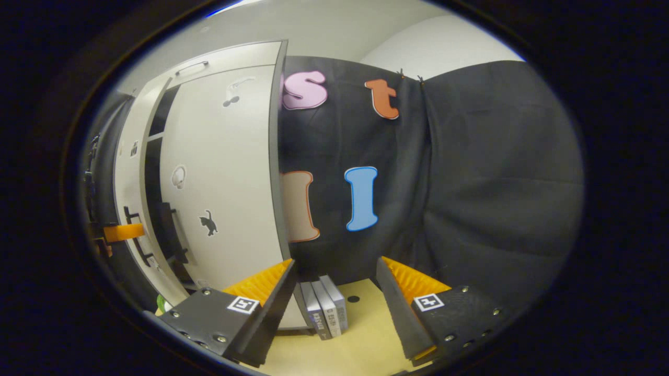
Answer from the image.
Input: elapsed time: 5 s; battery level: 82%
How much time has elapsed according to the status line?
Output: 5 s
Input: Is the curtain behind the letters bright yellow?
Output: No, the curtain is black.
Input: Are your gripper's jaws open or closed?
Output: The gripper's jaws are open.
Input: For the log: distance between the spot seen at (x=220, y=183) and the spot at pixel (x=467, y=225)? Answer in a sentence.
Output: The distance is about 35.2 inches.
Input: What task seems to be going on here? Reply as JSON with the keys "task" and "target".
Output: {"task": "reaching toward the books, possibly to pick one up", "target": "books standing on the yellow surface"}
